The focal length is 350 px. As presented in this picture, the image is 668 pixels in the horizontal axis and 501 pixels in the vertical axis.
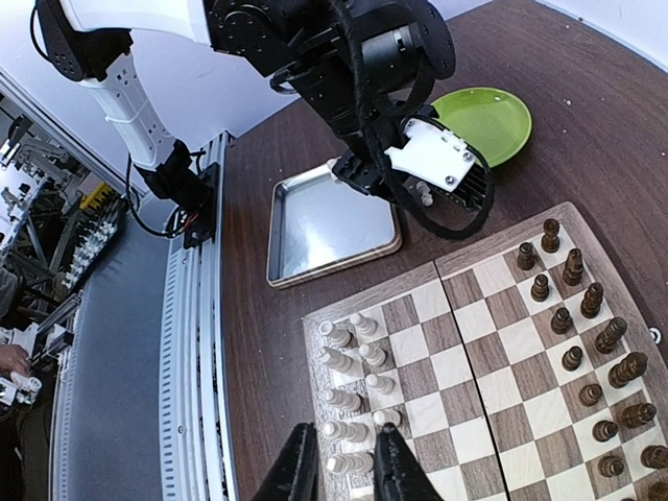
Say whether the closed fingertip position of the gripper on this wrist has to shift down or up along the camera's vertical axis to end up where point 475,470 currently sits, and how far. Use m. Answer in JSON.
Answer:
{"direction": "down", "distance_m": 0.106}

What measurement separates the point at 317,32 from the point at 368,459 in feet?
1.034

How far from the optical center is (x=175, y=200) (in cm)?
56.5

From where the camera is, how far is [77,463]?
0.440m

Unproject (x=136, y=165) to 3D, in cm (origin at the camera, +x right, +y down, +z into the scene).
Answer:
(-31.8, -12.9, 48.4)

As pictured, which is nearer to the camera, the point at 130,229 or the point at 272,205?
the point at 272,205

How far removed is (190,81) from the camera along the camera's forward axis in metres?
0.644

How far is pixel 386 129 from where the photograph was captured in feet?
0.921

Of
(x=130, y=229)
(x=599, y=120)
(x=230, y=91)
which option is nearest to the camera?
(x=599, y=120)

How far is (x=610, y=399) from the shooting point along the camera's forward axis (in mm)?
185

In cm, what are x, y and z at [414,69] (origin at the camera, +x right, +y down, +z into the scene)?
(4.8, -11.4, 20.5)

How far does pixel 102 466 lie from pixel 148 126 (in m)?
0.538

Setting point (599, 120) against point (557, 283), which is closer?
point (557, 283)

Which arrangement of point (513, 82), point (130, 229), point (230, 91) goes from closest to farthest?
point (513, 82) < point (230, 91) < point (130, 229)

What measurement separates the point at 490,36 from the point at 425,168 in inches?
16.36

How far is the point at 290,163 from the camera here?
0.552 metres

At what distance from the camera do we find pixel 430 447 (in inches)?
9.18

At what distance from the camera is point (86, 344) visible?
603mm

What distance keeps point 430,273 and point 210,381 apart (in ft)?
0.964

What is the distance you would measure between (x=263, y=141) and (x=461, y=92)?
14.58 inches

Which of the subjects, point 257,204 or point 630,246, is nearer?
point 630,246

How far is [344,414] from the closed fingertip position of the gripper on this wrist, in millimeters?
208

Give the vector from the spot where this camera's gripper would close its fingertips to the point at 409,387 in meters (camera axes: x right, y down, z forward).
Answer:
(0.055, 0.058, 0.174)

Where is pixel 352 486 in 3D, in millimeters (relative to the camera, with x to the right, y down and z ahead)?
(10, 193, 242)

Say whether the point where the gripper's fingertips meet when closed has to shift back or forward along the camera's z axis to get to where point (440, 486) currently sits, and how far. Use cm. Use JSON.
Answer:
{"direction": "forward", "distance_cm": 12.1}

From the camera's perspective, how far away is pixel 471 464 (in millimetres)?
212

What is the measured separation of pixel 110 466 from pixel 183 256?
37.6 cm
